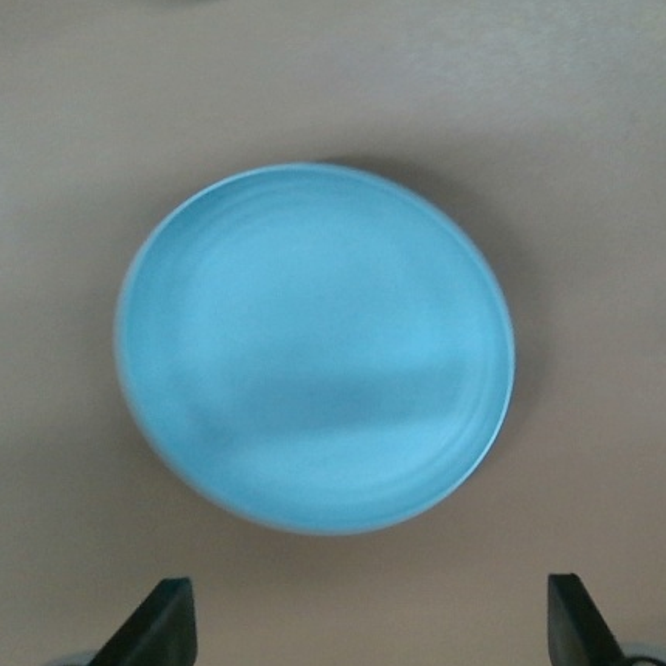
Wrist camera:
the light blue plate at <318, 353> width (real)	209 mm
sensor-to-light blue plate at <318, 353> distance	328 mm
